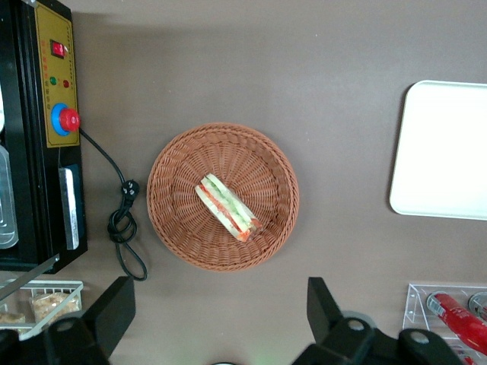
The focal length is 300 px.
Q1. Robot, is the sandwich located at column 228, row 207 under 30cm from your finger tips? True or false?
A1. False.

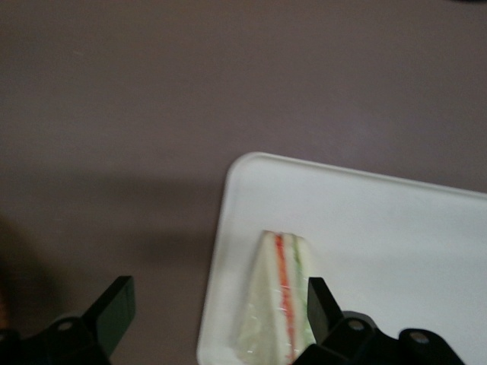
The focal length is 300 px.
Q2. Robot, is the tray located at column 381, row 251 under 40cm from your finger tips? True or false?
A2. True.

